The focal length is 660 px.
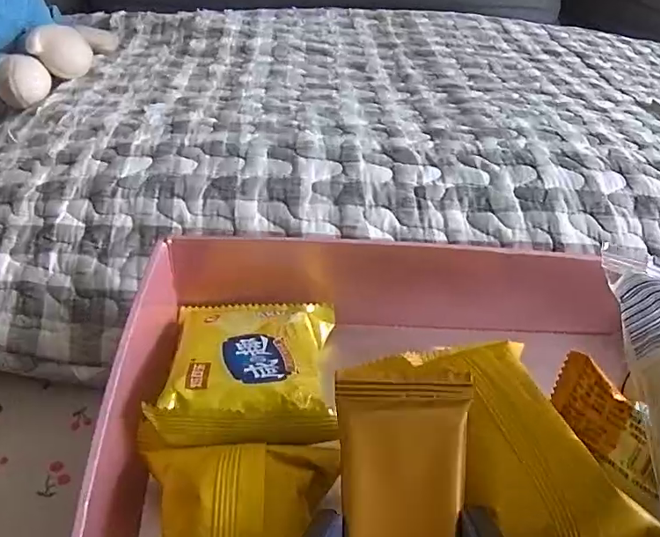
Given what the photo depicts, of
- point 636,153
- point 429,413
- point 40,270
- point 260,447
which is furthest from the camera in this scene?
point 636,153

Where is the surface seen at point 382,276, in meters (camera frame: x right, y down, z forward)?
(0.021, 0.003, 0.269)

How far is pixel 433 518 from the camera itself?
12.8cm

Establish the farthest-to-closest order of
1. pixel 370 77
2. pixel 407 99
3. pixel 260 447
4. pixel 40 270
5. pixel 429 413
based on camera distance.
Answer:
pixel 370 77 > pixel 407 99 > pixel 40 270 > pixel 260 447 > pixel 429 413

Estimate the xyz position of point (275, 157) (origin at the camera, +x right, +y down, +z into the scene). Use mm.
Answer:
(-29, -59, 342)

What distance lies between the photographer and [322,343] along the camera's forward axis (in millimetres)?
257

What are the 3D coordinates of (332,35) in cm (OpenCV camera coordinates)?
(-0.2, -22.0, 59.4)

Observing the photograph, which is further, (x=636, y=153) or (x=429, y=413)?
(x=636, y=153)

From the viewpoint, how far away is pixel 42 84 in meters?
0.474

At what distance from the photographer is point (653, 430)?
170 millimetres

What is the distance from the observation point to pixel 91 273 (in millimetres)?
293

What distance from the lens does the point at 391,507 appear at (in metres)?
0.130

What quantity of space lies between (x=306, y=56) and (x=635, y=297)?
410mm

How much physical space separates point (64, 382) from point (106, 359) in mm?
23

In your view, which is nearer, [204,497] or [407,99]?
[204,497]

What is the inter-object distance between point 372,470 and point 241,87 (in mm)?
374

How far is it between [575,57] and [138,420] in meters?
0.523

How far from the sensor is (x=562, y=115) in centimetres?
40.2

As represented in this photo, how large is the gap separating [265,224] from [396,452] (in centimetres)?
18.5

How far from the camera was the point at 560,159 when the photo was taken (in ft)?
1.113

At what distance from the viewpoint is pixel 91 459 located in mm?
179

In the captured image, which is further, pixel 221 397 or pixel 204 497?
pixel 221 397

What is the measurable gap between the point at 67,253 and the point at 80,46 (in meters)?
0.280
